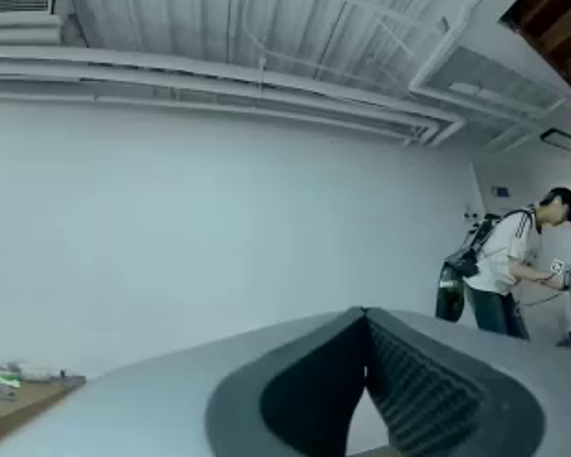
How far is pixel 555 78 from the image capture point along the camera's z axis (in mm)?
1332

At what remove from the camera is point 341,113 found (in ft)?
7.024

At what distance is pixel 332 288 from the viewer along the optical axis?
1.899 metres

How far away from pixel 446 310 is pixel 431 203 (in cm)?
105.6

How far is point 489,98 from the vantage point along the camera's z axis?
1679 millimetres

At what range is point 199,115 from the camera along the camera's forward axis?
6.752ft

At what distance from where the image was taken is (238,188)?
1973 millimetres

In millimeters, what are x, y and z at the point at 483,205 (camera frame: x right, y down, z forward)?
(1946, -161, 2305)

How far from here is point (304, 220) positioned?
6.545 feet

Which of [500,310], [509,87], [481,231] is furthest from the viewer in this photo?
[509,87]

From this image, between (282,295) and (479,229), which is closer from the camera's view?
(479,229)

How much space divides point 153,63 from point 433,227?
2421 mm

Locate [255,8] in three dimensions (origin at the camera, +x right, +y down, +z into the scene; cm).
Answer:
(-27.6, -140.1, 149.1)

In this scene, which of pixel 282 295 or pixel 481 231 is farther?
pixel 282 295

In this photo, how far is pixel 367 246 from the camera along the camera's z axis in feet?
6.610

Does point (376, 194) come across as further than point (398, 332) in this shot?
Yes

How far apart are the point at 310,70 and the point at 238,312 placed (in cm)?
183.4

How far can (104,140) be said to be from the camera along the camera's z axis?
188.5 centimetres

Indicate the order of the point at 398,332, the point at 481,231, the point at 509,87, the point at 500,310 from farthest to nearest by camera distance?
the point at 509,87 > the point at 481,231 > the point at 500,310 > the point at 398,332

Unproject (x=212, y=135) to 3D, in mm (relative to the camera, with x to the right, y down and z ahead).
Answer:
(-564, -674, 2038)

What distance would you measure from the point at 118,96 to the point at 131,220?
0.927 metres

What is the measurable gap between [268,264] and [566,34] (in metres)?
2.521

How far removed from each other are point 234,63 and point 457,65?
1.805m
